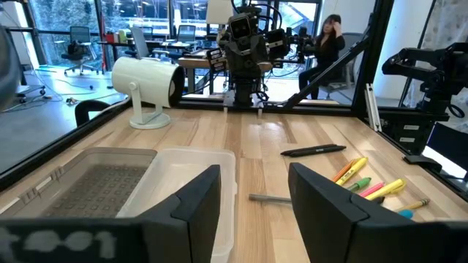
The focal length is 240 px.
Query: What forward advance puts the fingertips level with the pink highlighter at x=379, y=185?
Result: About 25.0cm
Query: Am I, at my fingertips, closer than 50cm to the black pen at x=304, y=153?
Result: Yes
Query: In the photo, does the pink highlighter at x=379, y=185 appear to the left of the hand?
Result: No
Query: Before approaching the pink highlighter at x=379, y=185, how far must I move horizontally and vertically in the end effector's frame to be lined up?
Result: 23.3cm to the right; 16.4cm down
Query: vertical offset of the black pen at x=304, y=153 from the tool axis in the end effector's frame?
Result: 15.2cm down
